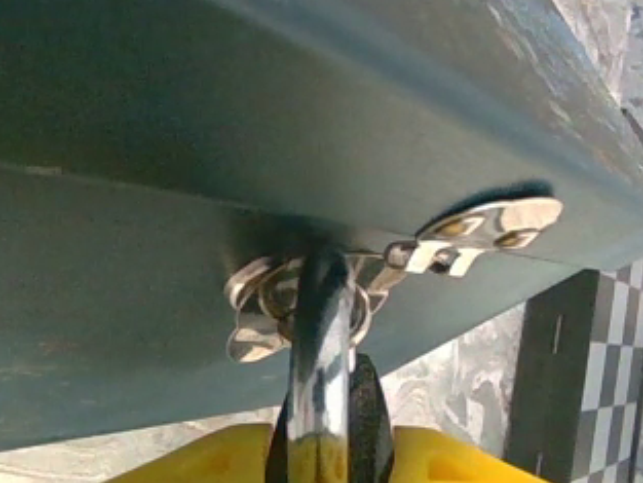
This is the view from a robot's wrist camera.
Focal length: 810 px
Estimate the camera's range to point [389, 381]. 350 millimetres.
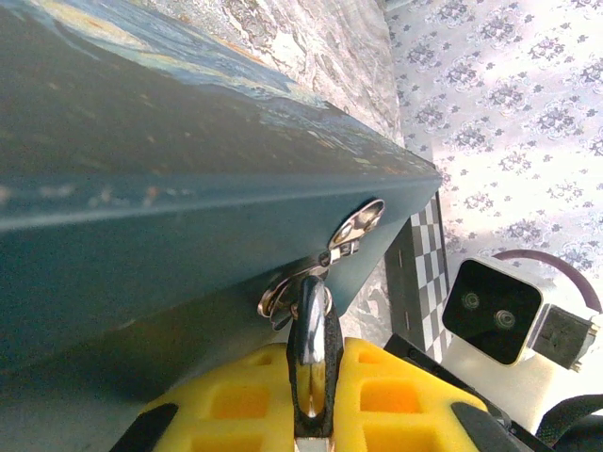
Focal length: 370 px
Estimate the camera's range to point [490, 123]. 641 millimetres.
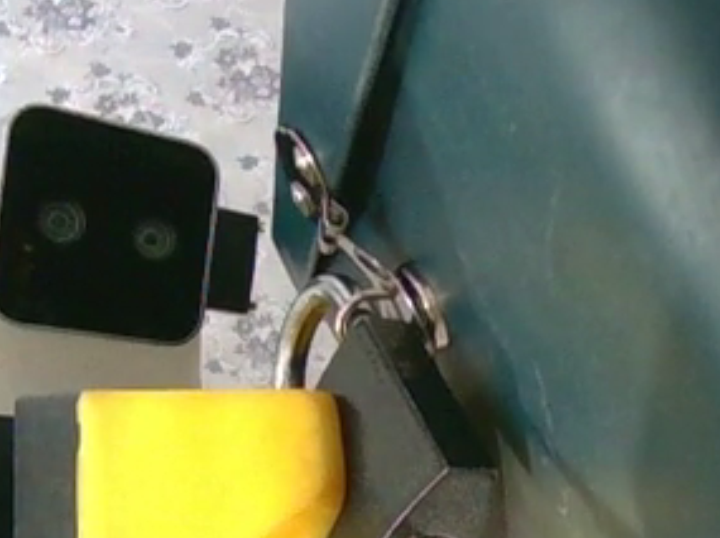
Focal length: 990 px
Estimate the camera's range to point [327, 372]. 127 millimetres.
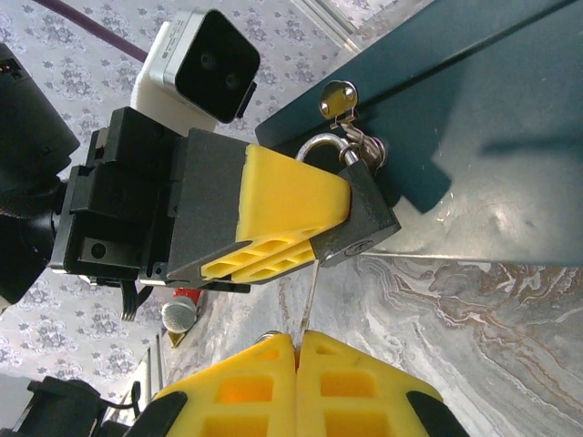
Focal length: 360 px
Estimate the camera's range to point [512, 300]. 173 millimetres.
